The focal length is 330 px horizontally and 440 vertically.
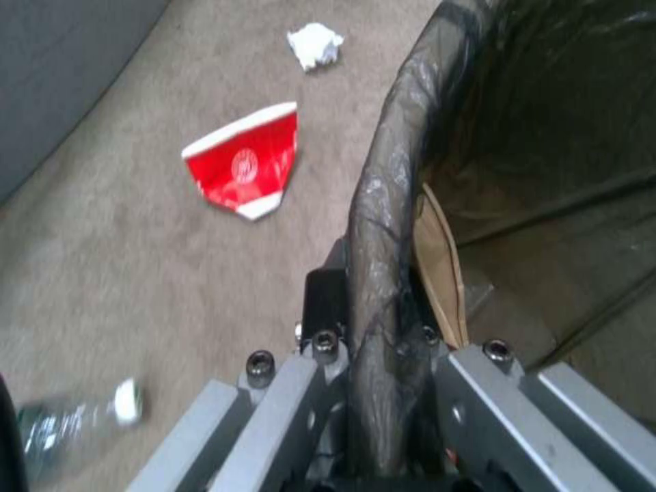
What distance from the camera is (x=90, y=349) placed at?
1.343 ft

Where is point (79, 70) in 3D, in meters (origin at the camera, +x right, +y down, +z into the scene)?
(-0.407, -0.219, 0.542)

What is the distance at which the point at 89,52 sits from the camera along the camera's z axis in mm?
554

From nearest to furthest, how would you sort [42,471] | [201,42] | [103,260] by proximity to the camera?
[42,471] → [103,260] → [201,42]

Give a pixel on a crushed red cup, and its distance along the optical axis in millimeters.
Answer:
[244,163], 510 millimeters

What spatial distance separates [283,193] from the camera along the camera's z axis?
0.535m

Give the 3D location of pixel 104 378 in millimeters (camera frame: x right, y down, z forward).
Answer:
(-269, 117, 400)

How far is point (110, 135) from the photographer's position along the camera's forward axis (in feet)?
1.818

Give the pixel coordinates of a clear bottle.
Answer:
[68,424]

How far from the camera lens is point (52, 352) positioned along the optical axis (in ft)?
1.308

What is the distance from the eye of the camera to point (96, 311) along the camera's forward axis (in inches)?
16.82

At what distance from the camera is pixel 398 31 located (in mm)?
740

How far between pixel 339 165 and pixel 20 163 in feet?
1.572

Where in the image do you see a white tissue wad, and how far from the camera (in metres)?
[315,44], 0.667 metres

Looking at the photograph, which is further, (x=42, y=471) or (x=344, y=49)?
(x=344, y=49)

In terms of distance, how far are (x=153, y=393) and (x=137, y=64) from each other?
1.606 feet

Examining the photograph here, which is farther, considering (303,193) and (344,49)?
(344,49)

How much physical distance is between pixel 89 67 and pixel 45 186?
17.4 cm

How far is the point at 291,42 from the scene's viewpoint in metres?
0.689

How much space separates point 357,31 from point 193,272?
53.1 centimetres
